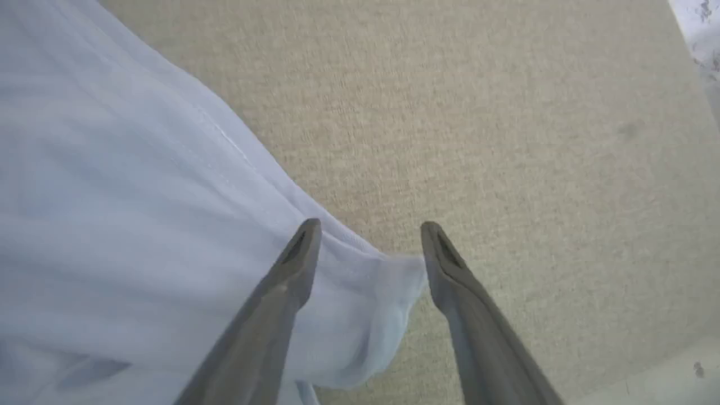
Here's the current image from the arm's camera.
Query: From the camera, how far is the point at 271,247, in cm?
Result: approx. 12.2 cm
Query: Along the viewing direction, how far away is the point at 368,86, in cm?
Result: approx. 13.5 cm
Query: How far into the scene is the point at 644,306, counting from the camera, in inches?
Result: approx. 5.5 in
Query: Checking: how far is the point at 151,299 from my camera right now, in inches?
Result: approx. 4.5 in
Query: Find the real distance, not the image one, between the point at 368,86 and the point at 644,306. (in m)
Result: approx. 0.184 m
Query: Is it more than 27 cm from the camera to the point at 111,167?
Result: nope
